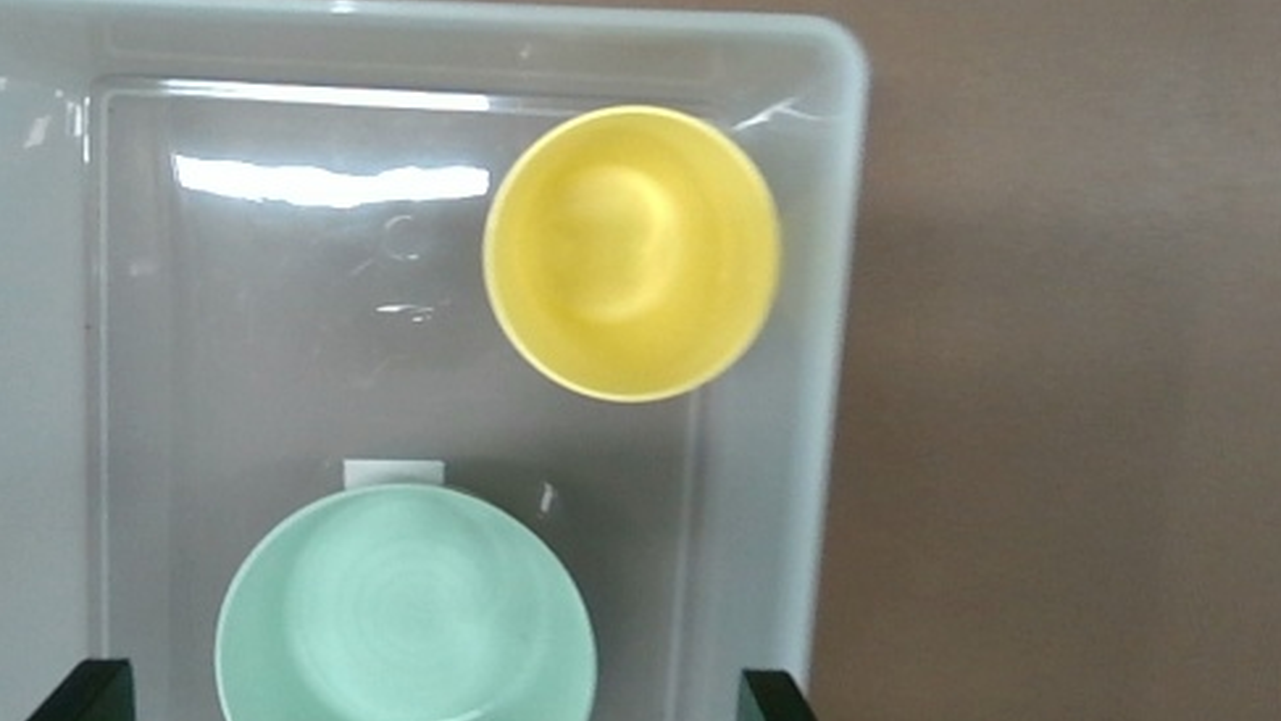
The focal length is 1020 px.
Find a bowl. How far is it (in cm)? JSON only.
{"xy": [409, 659], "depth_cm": 36.8}
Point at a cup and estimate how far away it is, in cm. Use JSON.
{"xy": [632, 251], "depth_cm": 34.5}
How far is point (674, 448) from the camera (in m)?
0.360
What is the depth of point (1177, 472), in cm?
35.5
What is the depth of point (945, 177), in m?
0.345
